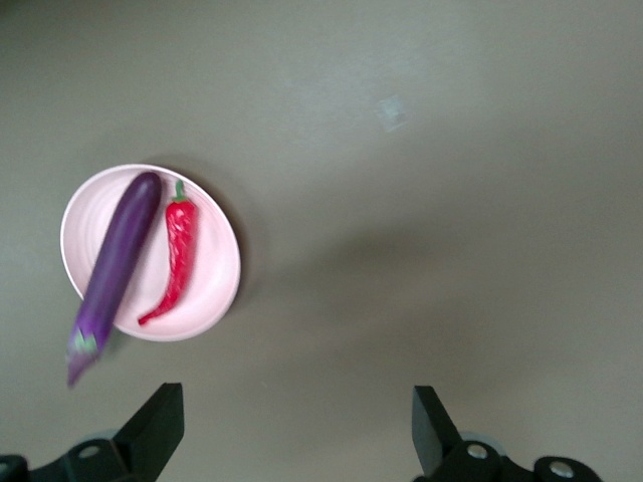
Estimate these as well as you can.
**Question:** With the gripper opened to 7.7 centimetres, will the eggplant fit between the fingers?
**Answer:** Yep

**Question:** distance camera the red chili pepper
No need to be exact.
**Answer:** 41 centimetres

